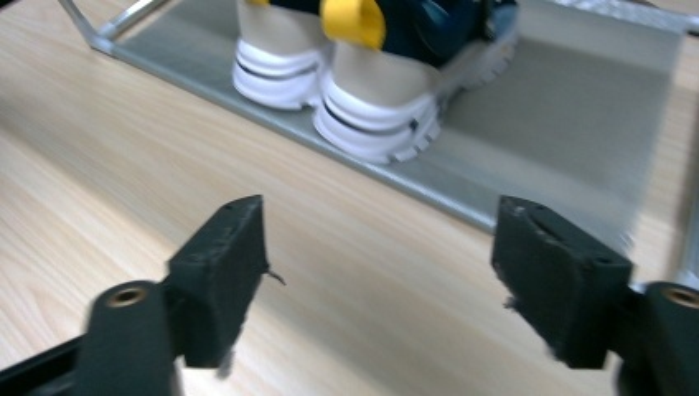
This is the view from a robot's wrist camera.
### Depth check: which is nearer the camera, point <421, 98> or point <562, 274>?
The nearer one is point <562, 274>.

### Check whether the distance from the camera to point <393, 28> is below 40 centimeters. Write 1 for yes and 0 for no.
1

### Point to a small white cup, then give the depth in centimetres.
I can't see the small white cup here.

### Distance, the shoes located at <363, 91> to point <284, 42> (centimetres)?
That's roughly 6.9 centimeters.

